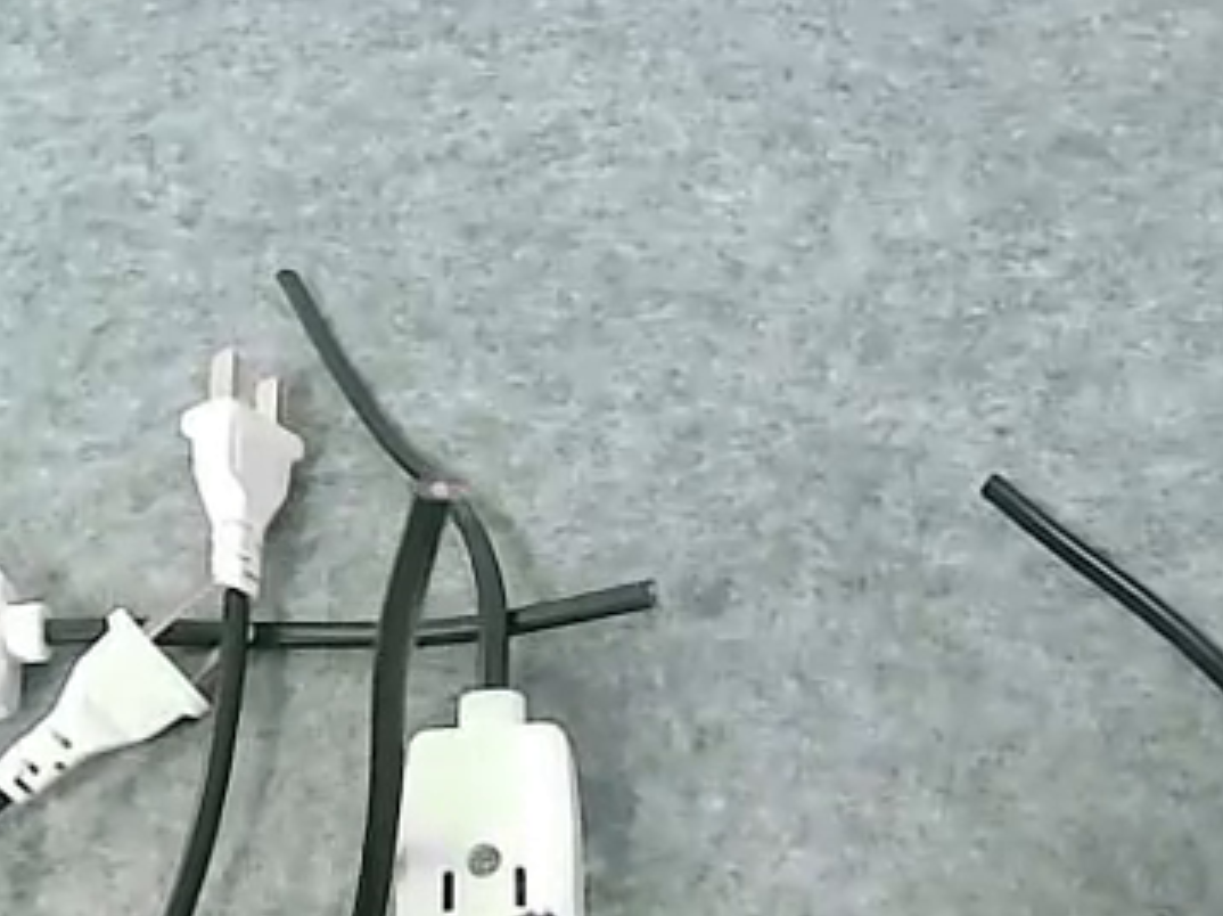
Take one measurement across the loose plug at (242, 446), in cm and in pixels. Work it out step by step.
Physical span ≈ 4.0 cm
Edges: (224, 350), (262, 544)
Span in pixels = √((262 − 224)² + (544 − 350)²) = 198 px
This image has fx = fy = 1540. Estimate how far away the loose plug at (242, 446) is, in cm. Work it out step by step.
Distance = focal length × physical span ÷ span in pixels = 1540 × 4.0 ÷ 198 = 31.1 cm
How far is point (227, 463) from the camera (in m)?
0.30
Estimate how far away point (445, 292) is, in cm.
33.8
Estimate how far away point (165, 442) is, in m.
0.33
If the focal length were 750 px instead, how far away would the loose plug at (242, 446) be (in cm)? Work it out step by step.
Distance = focal length × physical span ÷ span in pixels = 750 × 4.0 ÷ 198 = 15.2 cm
